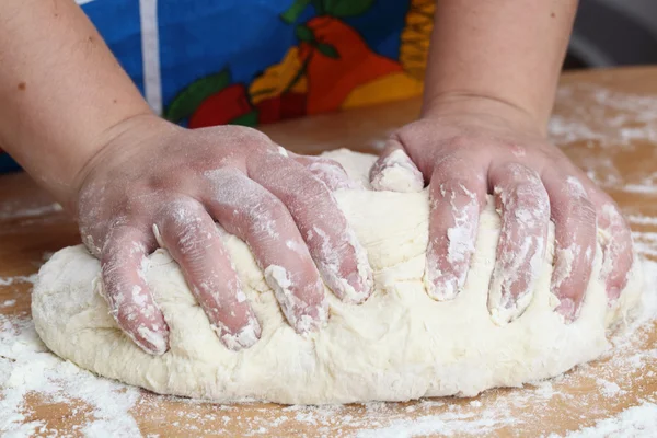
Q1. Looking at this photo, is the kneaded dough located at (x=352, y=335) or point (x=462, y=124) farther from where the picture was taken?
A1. point (x=462, y=124)

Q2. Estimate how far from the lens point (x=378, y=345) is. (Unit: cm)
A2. 66.1

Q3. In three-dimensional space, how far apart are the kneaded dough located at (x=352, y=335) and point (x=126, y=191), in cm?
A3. 16.4

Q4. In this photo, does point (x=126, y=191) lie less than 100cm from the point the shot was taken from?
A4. Yes

